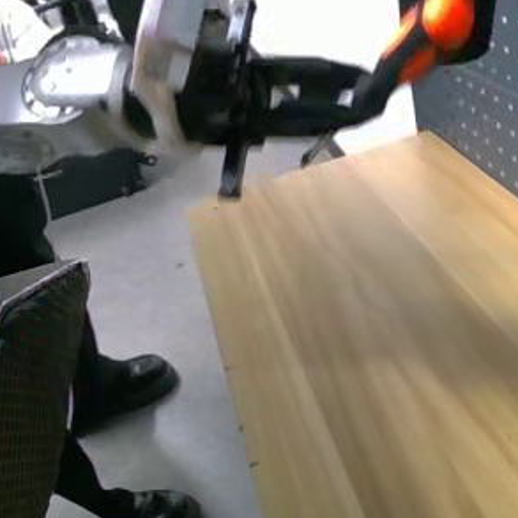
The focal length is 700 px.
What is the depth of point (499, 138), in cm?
64.0
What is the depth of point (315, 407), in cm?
43.6
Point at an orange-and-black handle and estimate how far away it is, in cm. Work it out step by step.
Pixel: (437, 27)
Edges: (400, 27), (435, 64)
Size in the image = sqrt((435 - 400)**2 + (64 - 27)**2) = 51 px
Actual size ~ 3.0 cm
Distance = focal length * actual size / size in the image = 700 * 3.0 / 51 = 41.2 cm
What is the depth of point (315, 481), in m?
0.385
